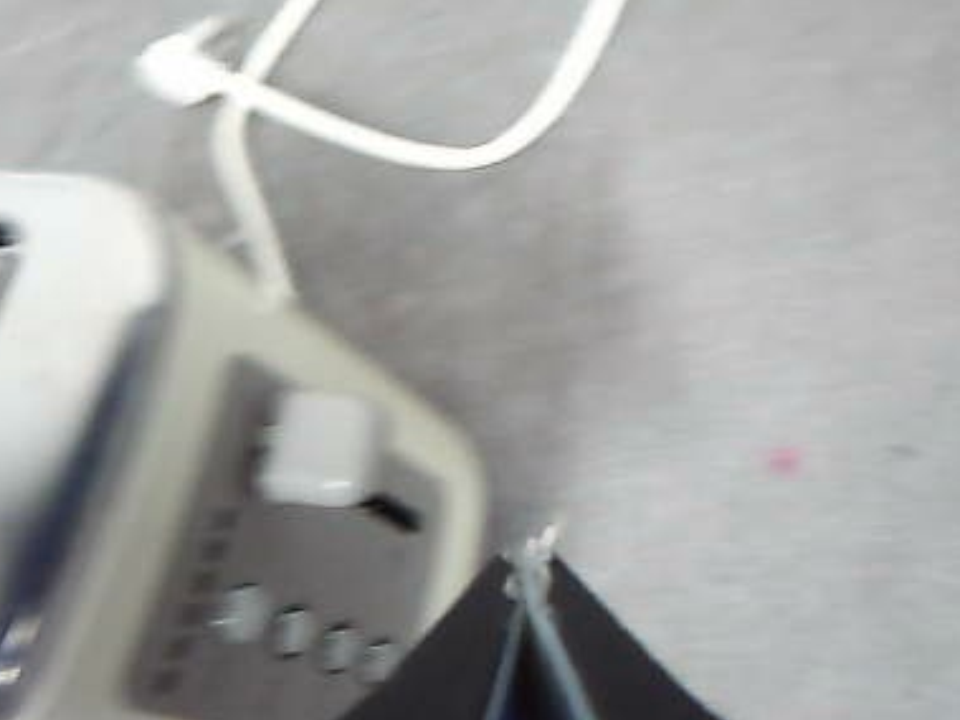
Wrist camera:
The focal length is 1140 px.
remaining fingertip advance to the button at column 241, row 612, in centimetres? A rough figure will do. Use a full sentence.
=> Measured along the approach axis, the fingertips are short of the button at column 241, row 612 by 12 centimetres.
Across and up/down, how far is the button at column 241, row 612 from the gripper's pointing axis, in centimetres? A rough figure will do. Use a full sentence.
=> Aligning the claw with the button at column 241, row 612 in the gripper frame takes 7 centimetres to the left and 8 centimetres down.
